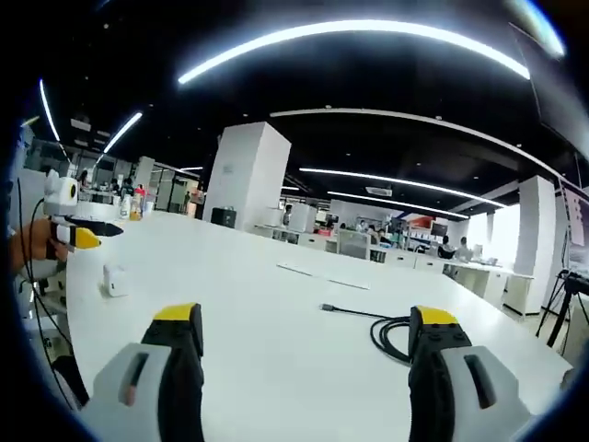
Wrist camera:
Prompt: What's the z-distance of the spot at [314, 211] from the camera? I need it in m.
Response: 2.91 m from the camera.

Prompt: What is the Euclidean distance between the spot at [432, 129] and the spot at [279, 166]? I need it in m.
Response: About 2.95 m.

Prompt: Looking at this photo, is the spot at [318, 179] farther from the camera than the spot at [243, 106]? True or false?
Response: True.

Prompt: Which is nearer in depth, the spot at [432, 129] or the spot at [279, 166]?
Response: The spot at [432, 129] is closest.

